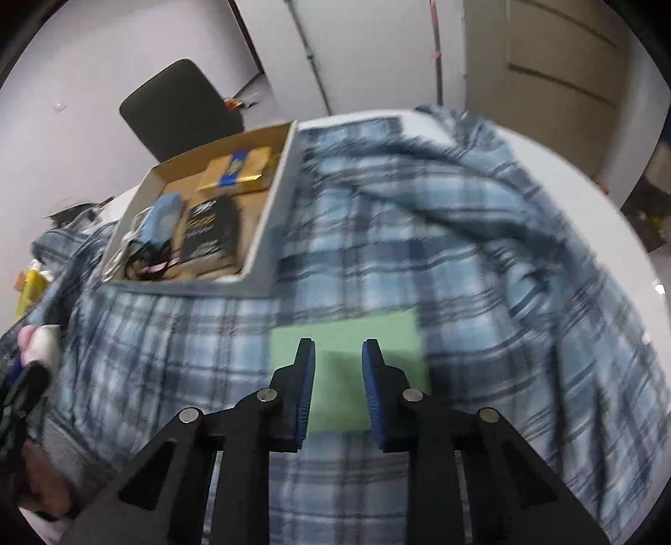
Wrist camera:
Compute the depth of pixel (190, 384) in camera coordinates.
=> 17.3 centimetres.
What's the camera depth reading for pixel (219, 72)?
=> 207.4 centimetres.
How much farther away does pixel (488, 99) sit than pixel (122, 365)?
=> 44.6 centimetres.
How far is it from pixel (488, 99) over to pixel (429, 223)?
=> 90.4 centimetres.
Camera distance of pixel (429, 223)?
=> 19.4 centimetres.
depth check: pixel (547, 194) vs pixel (285, 398), which is farther
=> Pixel (547, 194).
How far do you reckon pixel (219, 72) is from pixel (547, 194)?
=> 343.2 centimetres.
